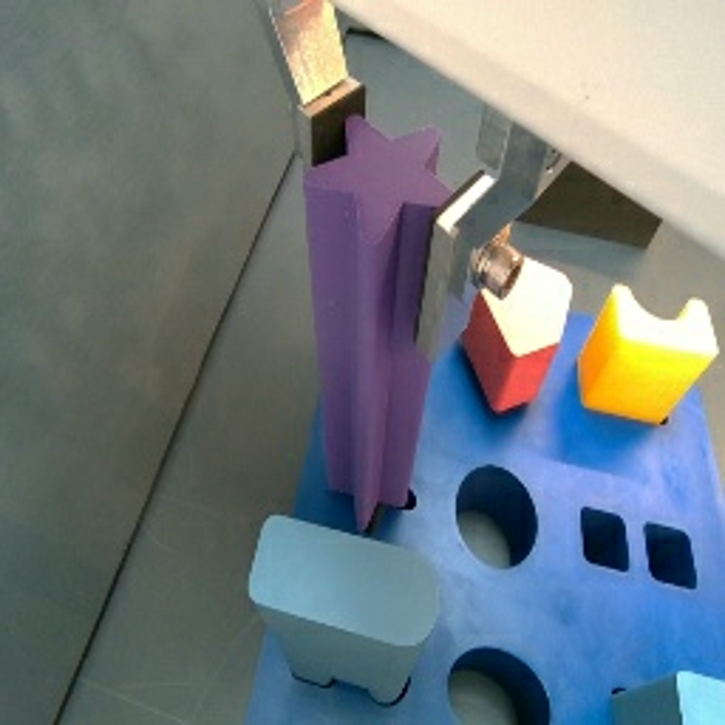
From the viewpoint of this photo, the spot at [700, 366] is 8.8 inches away.
The estimated depth of the spot at [26, 590] from the camera is 9.3 inches.
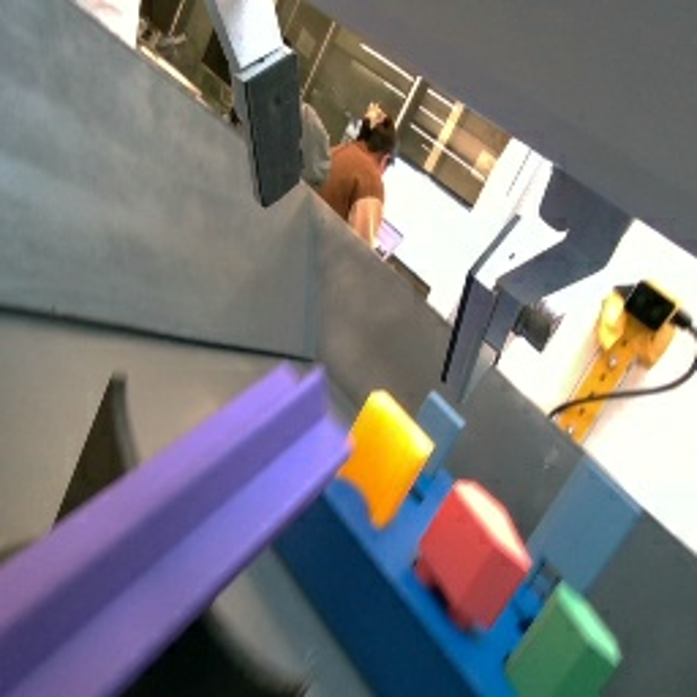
From the viewpoint of this photo, the spot at [110, 77] is 14.7 inches away.
The estimated depth of the spot at [107, 453] from the camera is 6.8 inches.
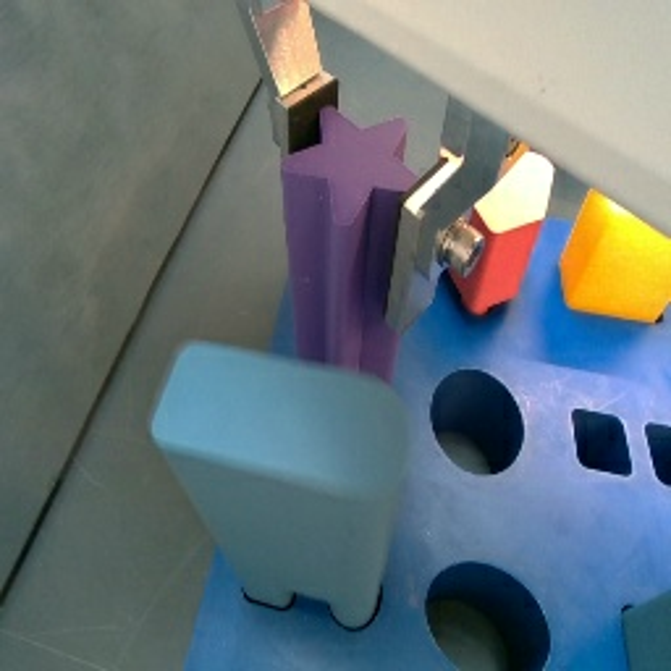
From the viewpoint of this photo, the spot at [74, 360] is 9.8 inches away.
The estimated depth of the spot at [538, 307] from the camera is 8.6 inches.
